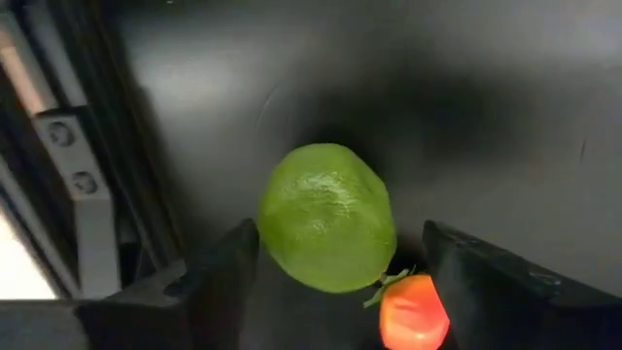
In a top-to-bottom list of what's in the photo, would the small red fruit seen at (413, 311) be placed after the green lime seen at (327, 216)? yes
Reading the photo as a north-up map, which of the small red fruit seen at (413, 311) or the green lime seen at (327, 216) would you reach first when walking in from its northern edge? the green lime
